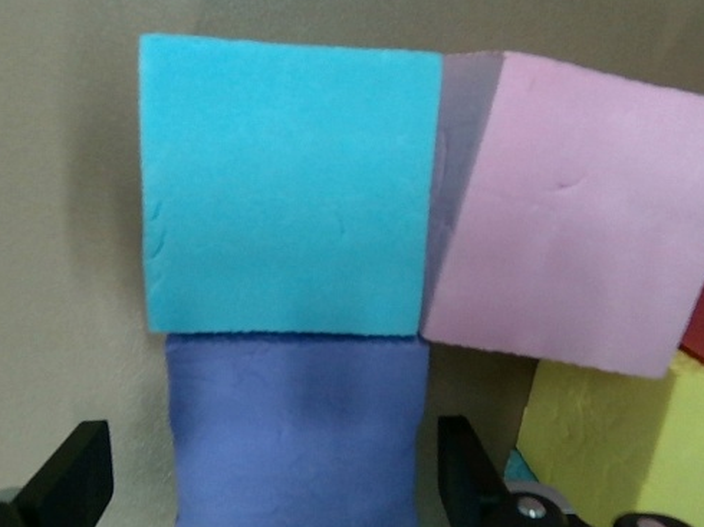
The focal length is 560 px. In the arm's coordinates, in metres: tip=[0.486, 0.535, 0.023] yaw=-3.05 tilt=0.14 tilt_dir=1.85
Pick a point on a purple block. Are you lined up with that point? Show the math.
Purple block: at (298, 451)
Going straight down, the gripper lands at: (275, 424)
Offset right in the image ~ 0.007 m
Offset up in the image ~ 0.021 m, ignoring height (the point only appears below the landing spot because of the viewpoint)
Image right, in the arm's axes = (cos(yaw), sin(yaw)) = (cos(-3.05), sin(-3.05)) = (-0.996, -0.091)
Image up, in the arm's axes = (-sin(yaw), cos(yaw)) = (0.091, -0.996)
Move = offset right * image right + offset up * image up = 0.007 * (-0.996, -0.091) + 0.021 * (0.091, -0.996) = (-0.005, -0.022) m
Target = tip + move = (0.486, 0.535) + (-0.005, -0.022) = (0.481, 0.513) m
Length of the move = sqrt((-0.005)**2 + (-0.022)**2) = 0.023 m
Lined up (within 0.02 m)? 0.023 >= 0.02, so no
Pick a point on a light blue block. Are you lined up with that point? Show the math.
Light blue block: at (288, 184)
Going straight down, the gripper lands at: (275, 424)
Offset right in the image ~ 0.006 m
Offset up in the image ~ 0.080 m
Image right, in the arm's axes = (cos(yaw), sin(yaw)) = (cos(-3.05), sin(-3.05)) = (-0.996, -0.091)
Image up, in the arm's axes = (-sin(yaw), cos(yaw)) = (0.091, -0.996)
Move = offset right * image right + offset up * image up = 0.006 * (-0.996, -0.091) + 0.080 * (0.091, -0.996) = (0.001, -0.080) m
Target = tip + move = (0.486, 0.535) + (0.001, -0.080) = (0.487, 0.455) m
Length of the move = sqrt(0.001**2 + (-0.080)**2) = 0.080 m
Lined up (within 0.02 m)? 0.080 >= 0.02, so no
